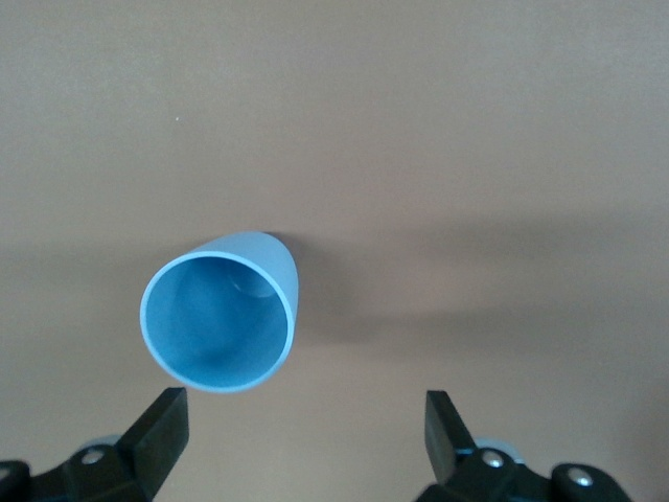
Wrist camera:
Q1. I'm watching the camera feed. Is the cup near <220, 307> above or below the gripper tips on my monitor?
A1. above

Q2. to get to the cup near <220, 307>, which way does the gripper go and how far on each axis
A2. 7.0 centimeters to the left, 0.7 centimeters up and 12.0 centimeters forward

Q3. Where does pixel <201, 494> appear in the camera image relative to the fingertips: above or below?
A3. below

